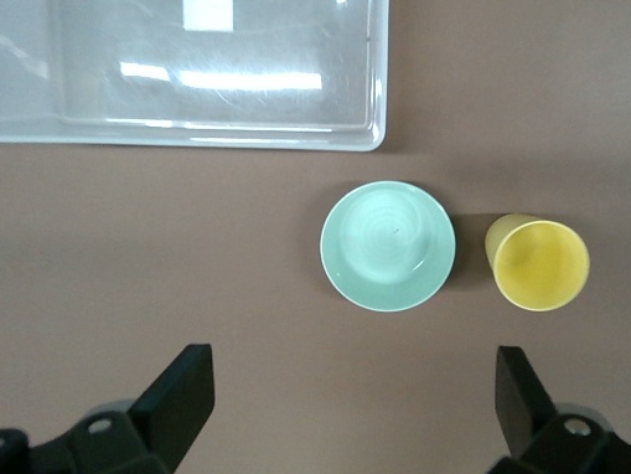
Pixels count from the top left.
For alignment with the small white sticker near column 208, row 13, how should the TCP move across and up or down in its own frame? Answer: You'd move 15 centimeters left and 20 centimeters up.
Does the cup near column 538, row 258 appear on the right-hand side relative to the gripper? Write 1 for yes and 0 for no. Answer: 1
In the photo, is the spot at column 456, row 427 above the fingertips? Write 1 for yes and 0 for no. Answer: 0.
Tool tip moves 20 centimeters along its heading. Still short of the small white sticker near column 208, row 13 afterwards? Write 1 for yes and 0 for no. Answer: 1
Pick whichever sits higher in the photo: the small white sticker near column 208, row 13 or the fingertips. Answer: The small white sticker near column 208, row 13 is higher in the photo.
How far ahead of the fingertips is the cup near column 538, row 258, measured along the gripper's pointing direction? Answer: 28 centimeters or so.
